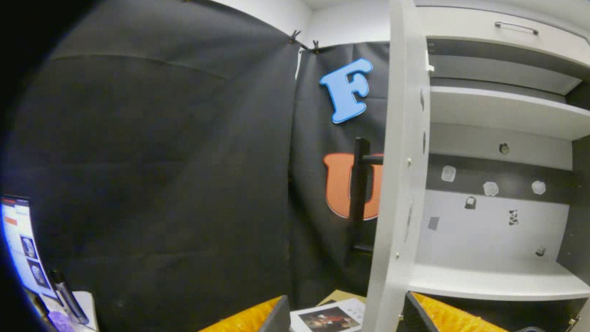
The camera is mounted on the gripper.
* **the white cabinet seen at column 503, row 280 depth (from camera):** 274 mm
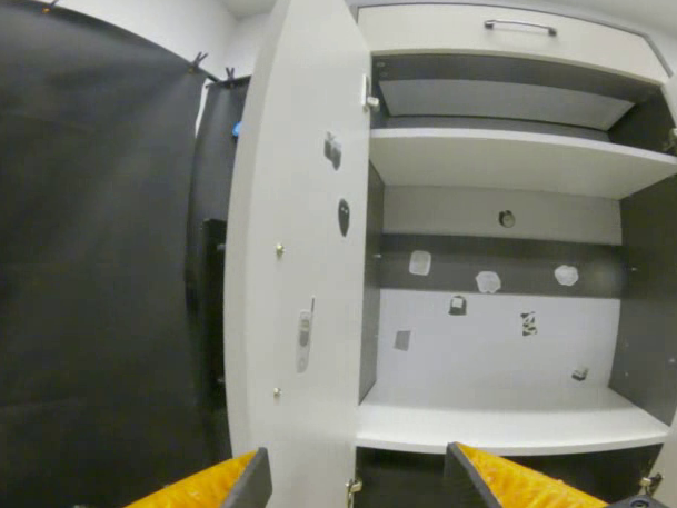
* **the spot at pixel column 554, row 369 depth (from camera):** 542 mm
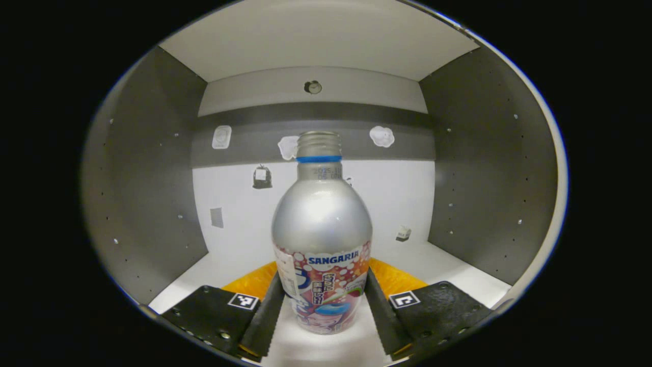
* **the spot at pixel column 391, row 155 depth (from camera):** 256 mm
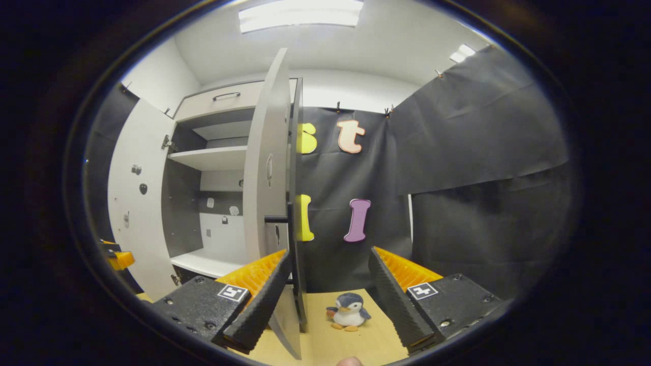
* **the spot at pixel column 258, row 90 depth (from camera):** 425 mm
